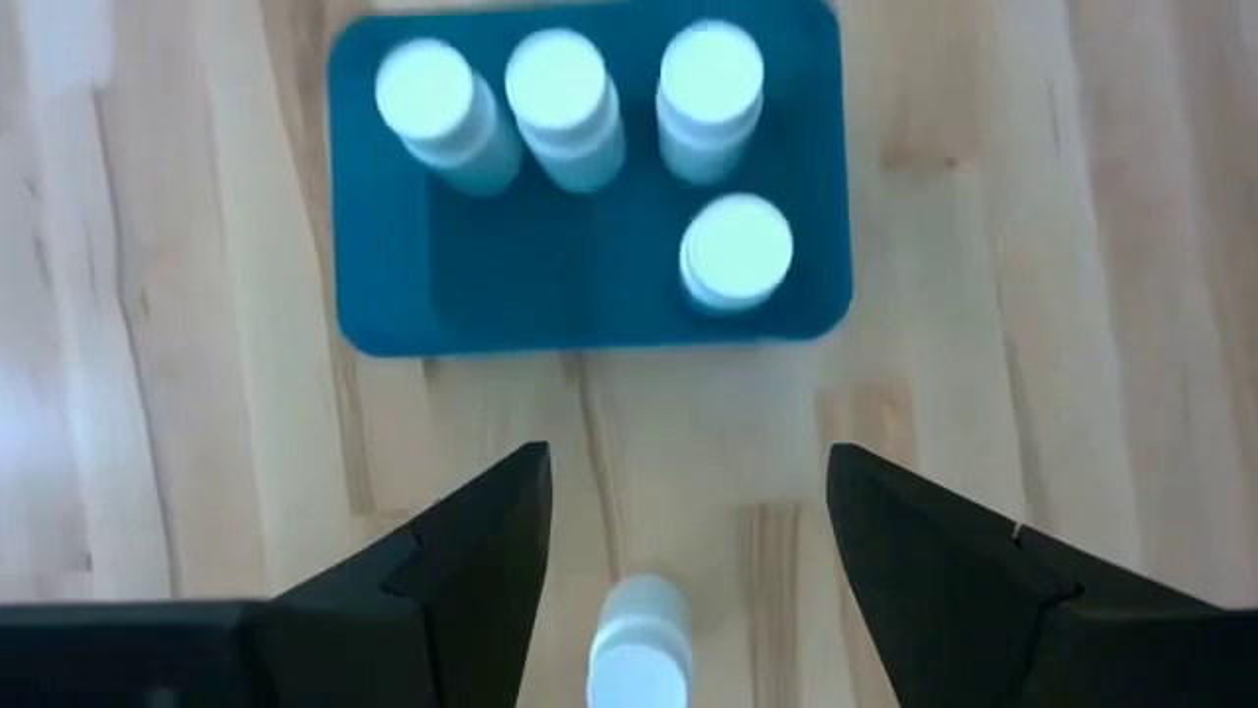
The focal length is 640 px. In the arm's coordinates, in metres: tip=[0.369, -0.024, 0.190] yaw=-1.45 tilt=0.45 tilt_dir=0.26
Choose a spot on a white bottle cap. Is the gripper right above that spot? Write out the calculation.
White bottle cap: at (639, 651)
Going straight down, the gripper lands at: (685, 442)
Error right in the image ≈ -0.017 m
Error up in the image ≈ -0.071 m
Image right, in the arm's axes = (cos(yaw), sin(yaw)) = (cos(-1.45), sin(-1.45)) = (0.121, -0.993)
Image up, in the arm's axes = (-sin(yaw), cos(yaw)) = (0.993, 0.121)
Move = error right × image right + error up × image up = -0.017 × (0.121, -0.993) + (-0.071) × (0.993, 0.121) = (-0.073, 0.008) m
Goal = tip + move = (0.369, -0.024) + (-0.073, 0.008) = (0.296, -0.016) m
Length of the move = √((-0.073)² + 0.008²) = 0.073 m
Lined up (within 0.02 m)? 0.073 ≥ 0.02, so no
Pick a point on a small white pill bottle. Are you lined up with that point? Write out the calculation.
Small white pill bottle: at (435, 97)
Going straight down, the gripper lands at: (685, 442)
Error right in the image ≈ -0.087 m
Error up in the image ≈ 0.122 m
Image right, in the arm's axes = (cos(yaw), sin(yaw)) = (cos(-1.45), sin(-1.45)) = (0.121, -0.993)
Image up, in the arm's axes = (-sin(yaw), cos(yaw)) = (0.993, 0.121)
Move = error right × image right + error up × image up = -0.087 × (0.121, -0.993) + 0.122 × (0.993, 0.121) = (0.111, 0.101) m
Goal = tip + move = (0.369, -0.024) + (0.111, 0.101) = (0.480, 0.077) m
Length of the move = √(0.111² + 0.101²) = 0.150 m
Lined up (within 0.02 m)? 0.150 ≥ 0.02, so no
